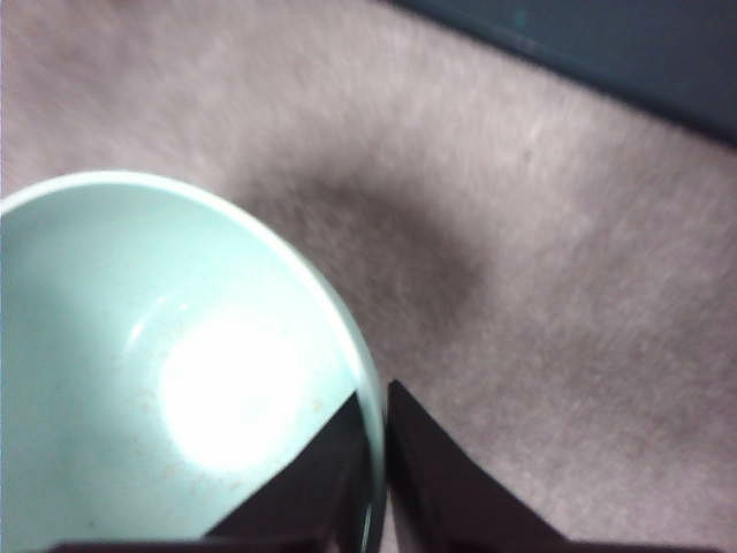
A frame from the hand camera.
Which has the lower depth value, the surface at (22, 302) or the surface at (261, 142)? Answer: surface at (22, 302)
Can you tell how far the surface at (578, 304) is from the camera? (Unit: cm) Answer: 14.7
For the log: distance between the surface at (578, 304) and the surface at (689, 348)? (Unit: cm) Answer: 3.0
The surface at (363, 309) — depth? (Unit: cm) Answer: 16.1
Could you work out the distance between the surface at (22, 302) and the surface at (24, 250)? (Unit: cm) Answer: 1.7
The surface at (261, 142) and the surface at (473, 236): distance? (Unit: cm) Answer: 7.7
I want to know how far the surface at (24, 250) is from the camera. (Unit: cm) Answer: 12.6
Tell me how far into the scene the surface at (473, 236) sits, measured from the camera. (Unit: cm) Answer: 15.5
